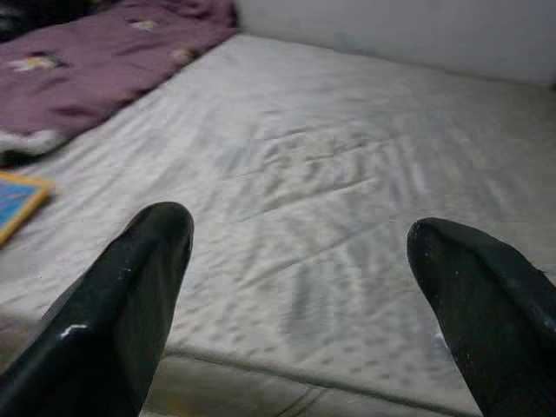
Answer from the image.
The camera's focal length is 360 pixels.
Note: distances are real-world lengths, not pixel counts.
The distance separating the spot at pixel 497,114 and the spot at pixel 256,395 is roughly 1049 mm.
The distance from the camera to the spot at pixel 497,114 comes out to 1010 mm.
In this photo, of the spot at pixel 256,395 and the spot at pixel 109,272, the one closer to the camera is the spot at pixel 109,272.
Between the spot at pixel 209,155 and the spot at pixel 147,115, the object deeper in the scene is the spot at pixel 147,115.
